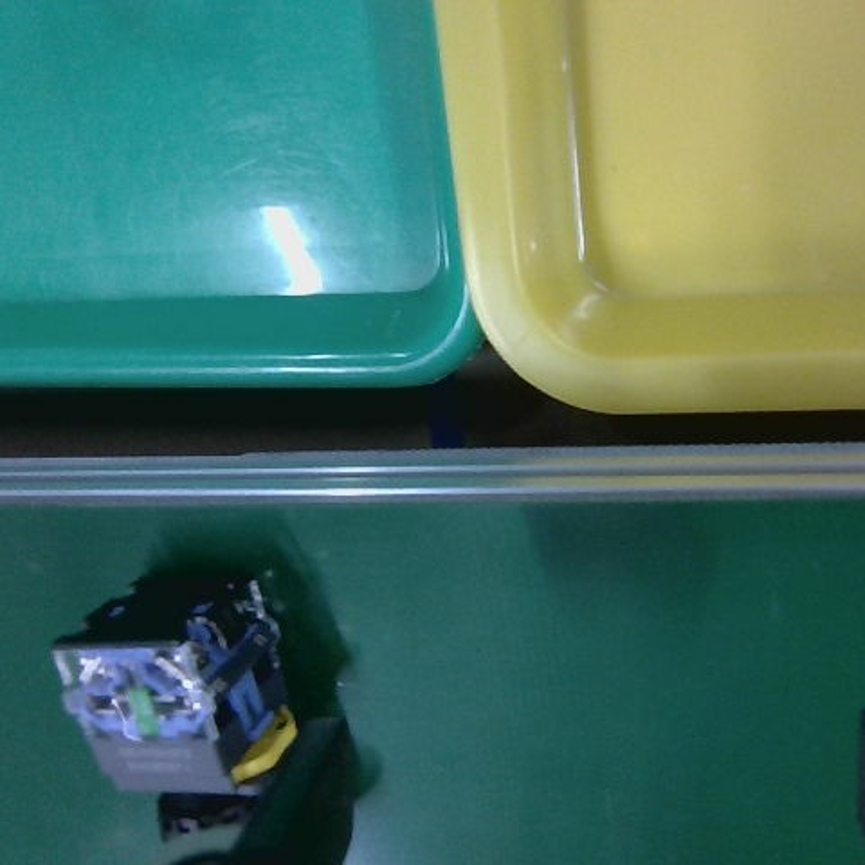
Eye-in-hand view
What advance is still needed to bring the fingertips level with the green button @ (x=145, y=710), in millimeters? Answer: I'd say 40 mm.
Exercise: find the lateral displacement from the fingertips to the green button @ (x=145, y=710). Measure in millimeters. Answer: 107 mm left, approximately.
